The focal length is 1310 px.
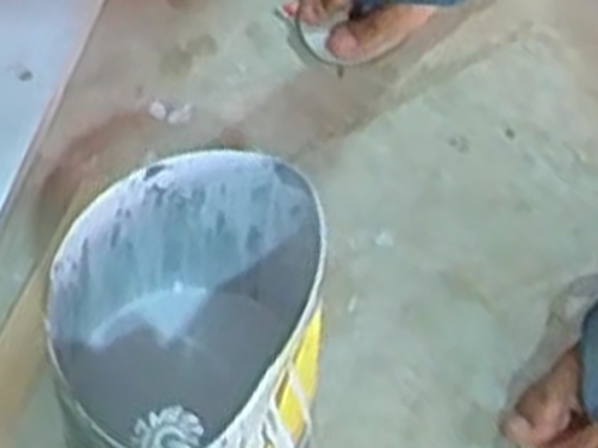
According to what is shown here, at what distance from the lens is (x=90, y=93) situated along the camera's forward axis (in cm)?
103.4

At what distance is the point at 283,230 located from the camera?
818 mm

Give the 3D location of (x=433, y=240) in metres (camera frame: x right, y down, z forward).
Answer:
(0.104, 0.013, 1.039)

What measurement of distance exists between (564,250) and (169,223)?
0.325 meters

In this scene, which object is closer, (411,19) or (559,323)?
(559,323)

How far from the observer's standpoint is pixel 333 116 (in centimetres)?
102.3

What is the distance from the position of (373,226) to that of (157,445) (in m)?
0.382

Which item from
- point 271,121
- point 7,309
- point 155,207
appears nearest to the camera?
point 155,207

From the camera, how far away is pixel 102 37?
3.419 feet

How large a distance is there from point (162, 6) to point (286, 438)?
0.421 m

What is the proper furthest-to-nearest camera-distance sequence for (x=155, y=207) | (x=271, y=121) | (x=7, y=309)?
(x=271, y=121) → (x=7, y=309) → (x=155, y=207)

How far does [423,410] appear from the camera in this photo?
37.69 inches

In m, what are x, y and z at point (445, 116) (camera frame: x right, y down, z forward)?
(0.115, -0.085, 1.048)

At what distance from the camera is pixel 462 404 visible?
3.126 feet

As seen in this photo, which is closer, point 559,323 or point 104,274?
point 104,274

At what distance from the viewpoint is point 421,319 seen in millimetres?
1001

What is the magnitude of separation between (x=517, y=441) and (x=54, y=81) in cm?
40.7

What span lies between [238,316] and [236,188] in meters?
0.123

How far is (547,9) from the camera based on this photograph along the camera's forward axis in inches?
44.34

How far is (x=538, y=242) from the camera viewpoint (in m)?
1.008

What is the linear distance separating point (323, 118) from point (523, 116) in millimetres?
156

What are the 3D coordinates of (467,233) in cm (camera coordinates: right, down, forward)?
(13.1, 0.7, 104.0)

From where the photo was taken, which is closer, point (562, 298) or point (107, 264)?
point (107, 264)
